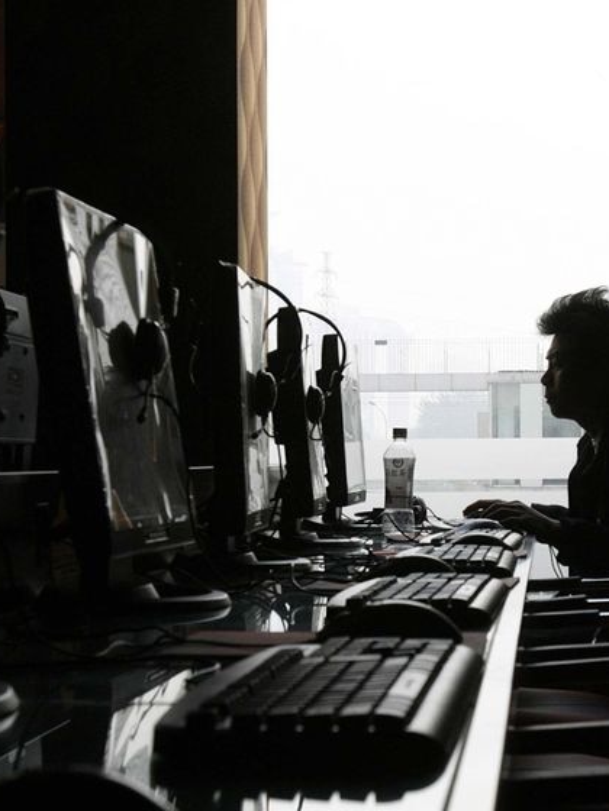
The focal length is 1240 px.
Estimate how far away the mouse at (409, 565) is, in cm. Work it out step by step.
Edge pixels: (367, 574), (452, 567)
True span across the view ≈ 13.1 cm
Apparent span = √((452 - 367)² + (574 - 567)²) = 85 px
Distance = focal length · true span / apparent span = 1240 · 13.1 / 85 = 191.1 cm
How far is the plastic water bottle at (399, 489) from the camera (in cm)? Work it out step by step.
Edge pixels: (399, 427), (399, 537)
True span across the view ≈ 36.2 cm
Apparent span = 537 - 427 = 110 px
Distance = focal length · true span / apparent span = 1240 · 36.2 / 110 = 408.1 cm
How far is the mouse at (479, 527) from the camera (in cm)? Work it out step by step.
Edge pixels: (451, 530), (500, 524)
True span across the view ≈ 12.4 cm
Apparent span = √((500 - 451)² + (530 - 524)²) = 49 px
Distance = focal length · true span / apparent span = 1240 · 12.4 / 49 = 313.8 cm
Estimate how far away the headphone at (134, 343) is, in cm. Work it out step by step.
Edge pixels: (94, 296), (136, 382)
True span across the view ≈ 11.9 cm
Apparent span = √((136 - 94)² + (382 - 296)²) = 96 px
Distance = focal length · true span / apparent span = 1240 · 11.9 / 96 = 153.7 cm
